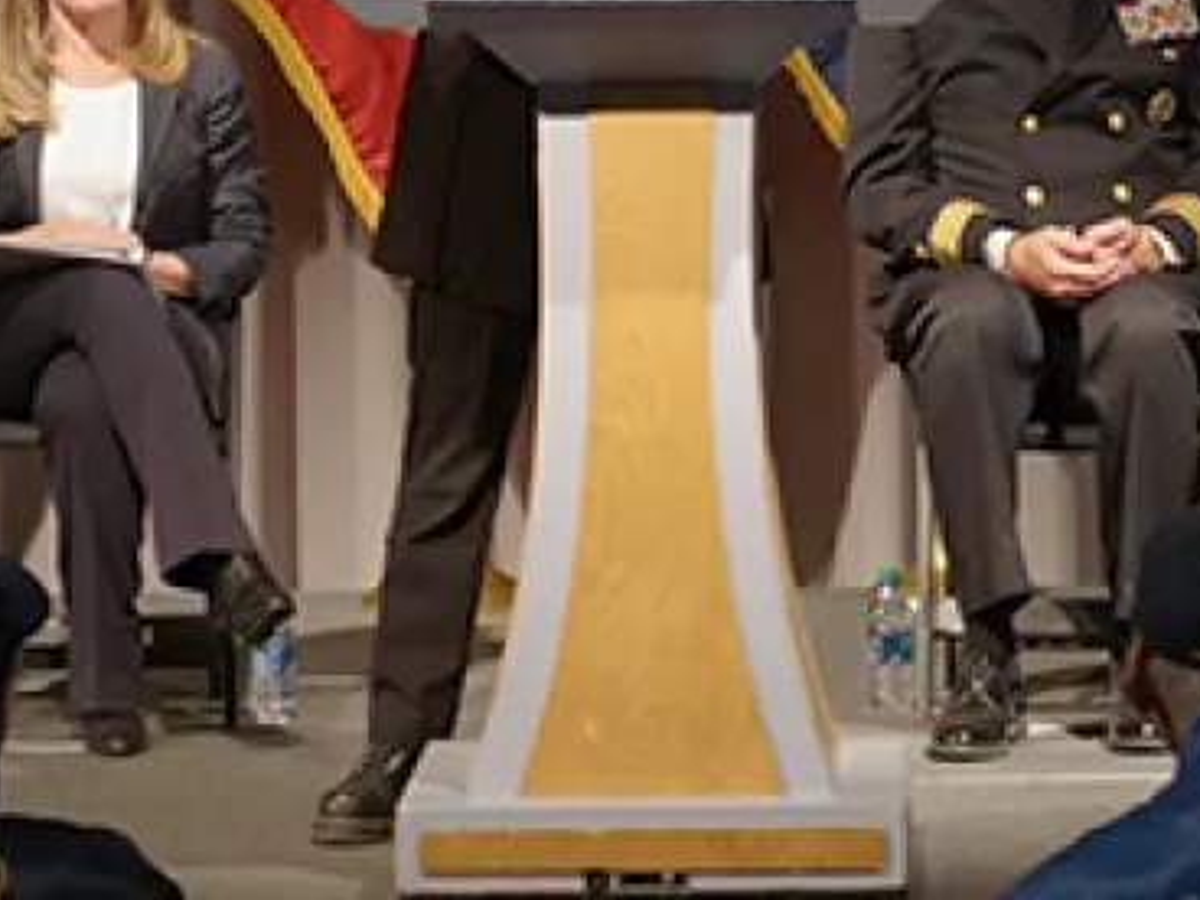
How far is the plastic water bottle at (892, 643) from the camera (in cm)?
1191.4
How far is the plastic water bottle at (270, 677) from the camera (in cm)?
1156.2
